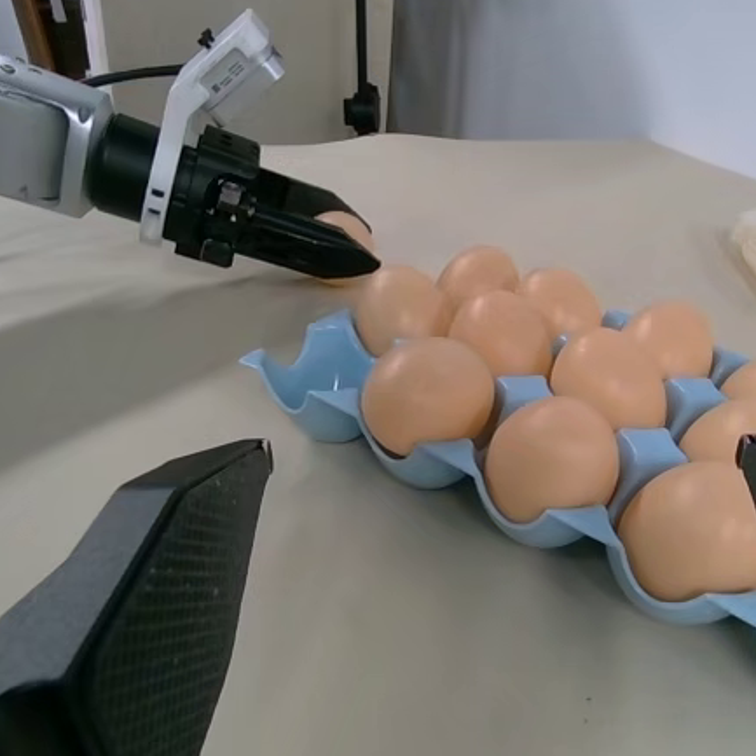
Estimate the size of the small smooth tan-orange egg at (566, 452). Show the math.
True size ≈ 4.3 cm
Edge pixels: (484, 472), (615, 441)
Size in pixels = √((615 - 484)² + (472 - 441)²) = 135 px
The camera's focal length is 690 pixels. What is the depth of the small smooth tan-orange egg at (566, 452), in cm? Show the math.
Distance = focal length · true size / size in pixels = 690 · 4.3 / 135 = 22.0 cm
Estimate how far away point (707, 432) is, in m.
0.234
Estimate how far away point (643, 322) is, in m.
0.301
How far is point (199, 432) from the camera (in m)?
0.286
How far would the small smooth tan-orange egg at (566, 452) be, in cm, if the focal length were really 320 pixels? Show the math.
Distance = focal length · true size / size in pixels = 320 · 4.3 / 135 = 10.2 cm
